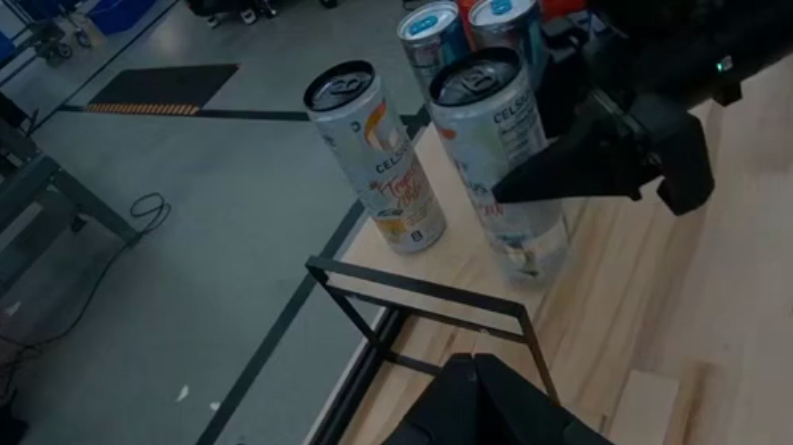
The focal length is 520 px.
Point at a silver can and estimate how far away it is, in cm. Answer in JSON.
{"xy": [356, 121], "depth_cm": 34.3}
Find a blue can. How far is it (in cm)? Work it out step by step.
Position in the image: (431, 32)
Edge pixels: (408, 59), (464, 35)
Span in pixels = sqrt((464 - 408)^2 + (59 - 35)^2) = 61 px
Physical span ≈ 4.7 cm
Distance from the camera = focal length * physical span / span in pixels = 520 * 4.7 / 61 = 40.1 cm
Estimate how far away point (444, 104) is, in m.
0.289
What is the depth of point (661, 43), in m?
0.271
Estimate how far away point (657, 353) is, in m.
0.479
